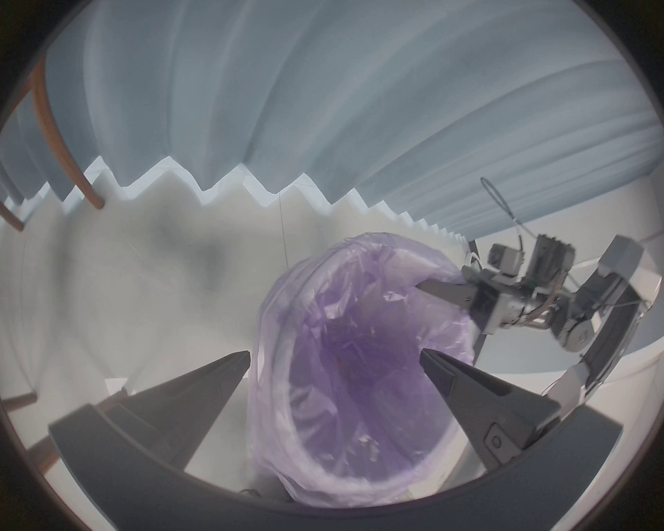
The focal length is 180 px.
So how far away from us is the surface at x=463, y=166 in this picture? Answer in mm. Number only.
487
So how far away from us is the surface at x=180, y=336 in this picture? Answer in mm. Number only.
289
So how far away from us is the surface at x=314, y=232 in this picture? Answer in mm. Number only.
559
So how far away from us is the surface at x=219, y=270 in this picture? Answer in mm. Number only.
372
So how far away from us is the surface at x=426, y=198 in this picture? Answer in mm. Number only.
726
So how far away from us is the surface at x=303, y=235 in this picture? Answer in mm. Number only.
534
